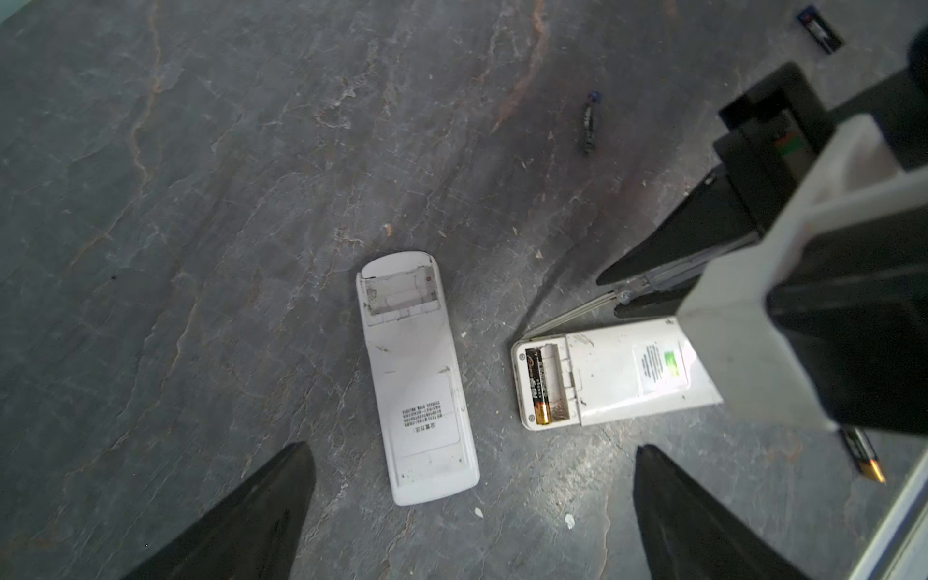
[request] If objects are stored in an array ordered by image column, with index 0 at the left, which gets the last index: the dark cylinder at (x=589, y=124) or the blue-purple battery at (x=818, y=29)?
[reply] the blue-purple battery
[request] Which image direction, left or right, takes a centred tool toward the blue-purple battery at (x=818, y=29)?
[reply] right
